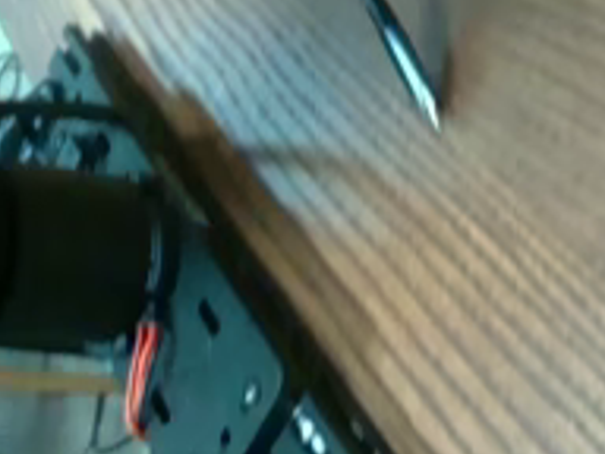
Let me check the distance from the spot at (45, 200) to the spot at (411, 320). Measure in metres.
around 0.128 m
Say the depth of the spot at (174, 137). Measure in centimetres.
around 42.9 cm
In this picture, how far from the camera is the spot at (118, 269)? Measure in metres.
around 0.354 m
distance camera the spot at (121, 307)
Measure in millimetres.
around 360 mm
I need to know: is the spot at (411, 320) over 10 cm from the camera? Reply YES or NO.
YES
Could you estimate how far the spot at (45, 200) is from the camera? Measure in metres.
around 0.341 m
